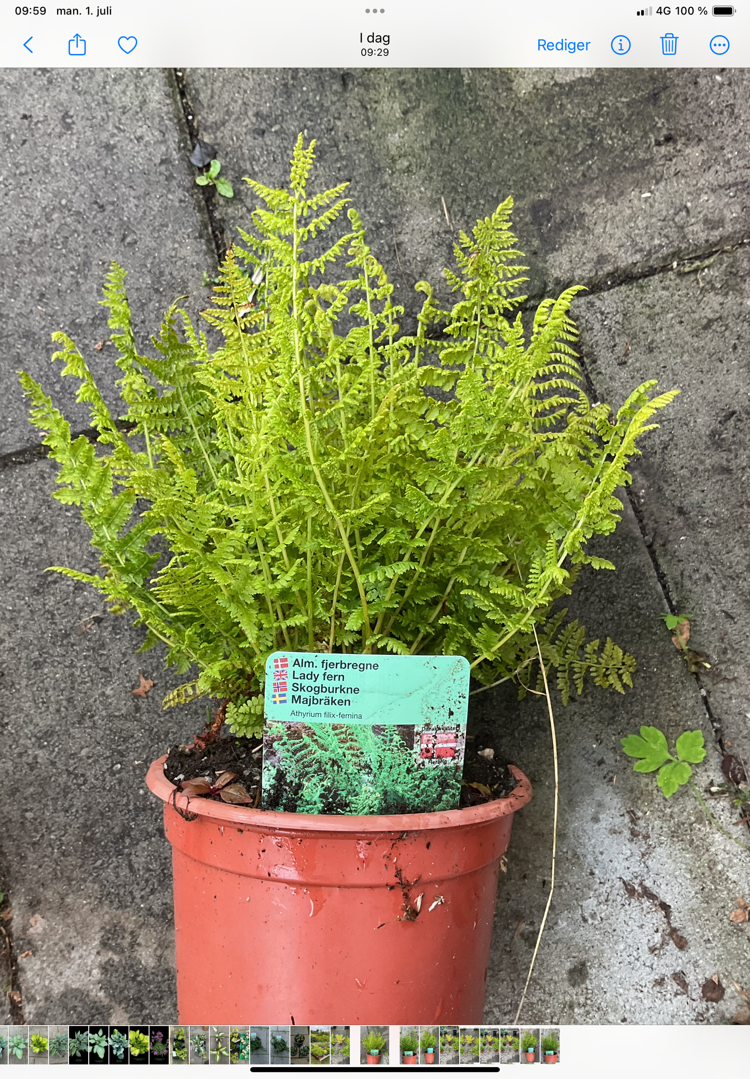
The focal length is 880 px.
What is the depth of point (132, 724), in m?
0.482
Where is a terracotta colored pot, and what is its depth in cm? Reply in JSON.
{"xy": [331, 912], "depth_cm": 33.7}
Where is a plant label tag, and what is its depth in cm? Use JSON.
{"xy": [364, 732], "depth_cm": 34.0}
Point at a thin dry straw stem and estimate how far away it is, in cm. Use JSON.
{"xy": [556, 801], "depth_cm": 37.9}
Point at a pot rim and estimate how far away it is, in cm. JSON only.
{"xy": [337, 821], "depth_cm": 32.7}
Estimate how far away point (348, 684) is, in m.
0.337
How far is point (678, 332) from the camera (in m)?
0.492
